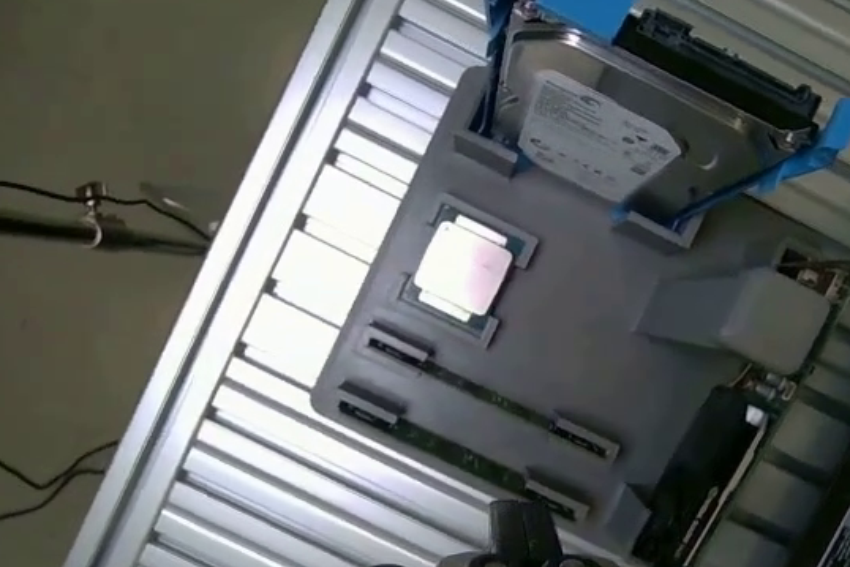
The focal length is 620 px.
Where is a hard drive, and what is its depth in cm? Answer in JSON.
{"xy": [598, 128], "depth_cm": 23.8}
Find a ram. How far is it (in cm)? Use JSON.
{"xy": [488, 398], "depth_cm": 33.5}
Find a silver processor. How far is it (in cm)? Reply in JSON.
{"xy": [465, 270], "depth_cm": 32.1}
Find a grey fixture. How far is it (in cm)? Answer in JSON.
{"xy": [598, 332], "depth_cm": 33.7}
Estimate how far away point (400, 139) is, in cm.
33.8
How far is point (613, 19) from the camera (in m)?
0.178
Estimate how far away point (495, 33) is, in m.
0.203
